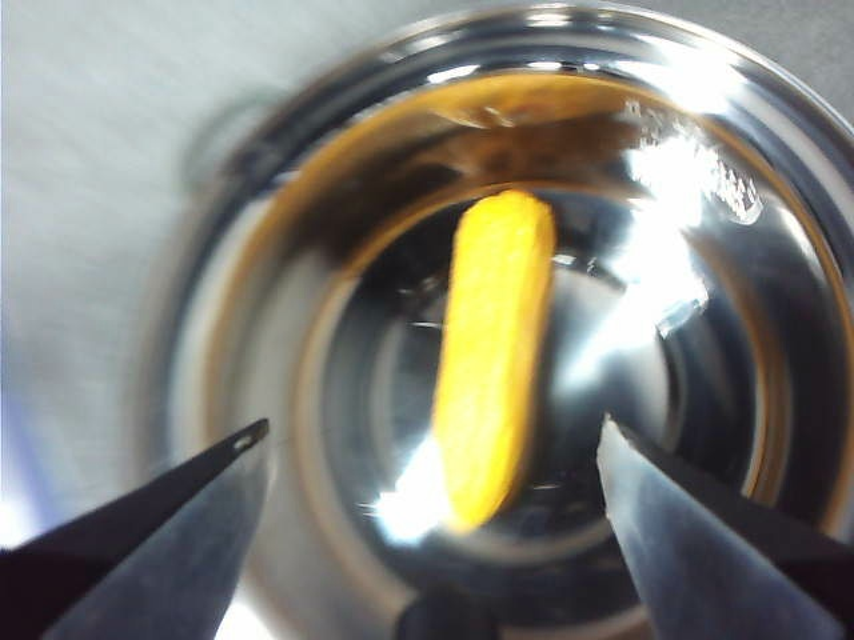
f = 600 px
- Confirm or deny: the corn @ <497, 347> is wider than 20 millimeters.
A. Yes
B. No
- A.
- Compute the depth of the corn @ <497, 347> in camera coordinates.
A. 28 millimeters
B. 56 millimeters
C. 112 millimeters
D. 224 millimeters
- D.
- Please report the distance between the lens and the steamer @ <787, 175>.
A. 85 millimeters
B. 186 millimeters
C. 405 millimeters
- B.
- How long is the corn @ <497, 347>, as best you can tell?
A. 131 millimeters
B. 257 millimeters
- A.
